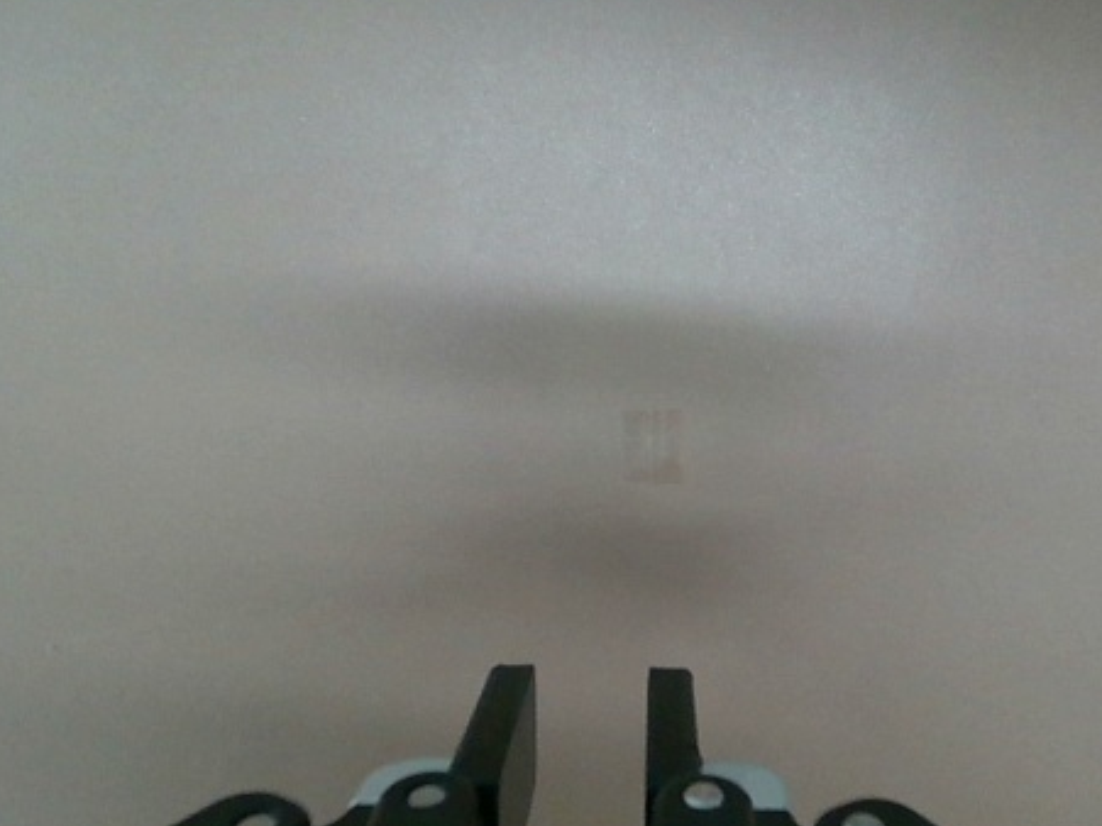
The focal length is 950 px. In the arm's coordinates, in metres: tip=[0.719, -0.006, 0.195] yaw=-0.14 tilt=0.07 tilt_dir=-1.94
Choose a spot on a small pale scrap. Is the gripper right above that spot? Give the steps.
Small pale scrap: pixel (653, 428)
Where the gripper would land: (629, 444)
Error right in the picture ≈ 0.009 m
Error up in the picture ≈ 0.006 m
Picture right, in the arm's axes = (cos(yaw), sin(yaw)) = (cos(-0.14), sin(-0.14)) = (0.990, -0.140)
Picture up, in the arm's axes = (-sin(yaw), cos(yaw)) = (0.140, 0.990)
Move = error right × picture right + error up × picture up = 0.009 × (0.990, -0.140) + 0.006 × (0.140, 0.990) = (0.010, 0.005) m
New position = tip + move = (0.719, -0.006) + (0.010, 0.005) = (0.729, -0.001) m
Distance to move = √(0.010² + 0.005²) = 0.011 m
Lined up (within 0.02 m)? 0.011 < 0.02, so yes
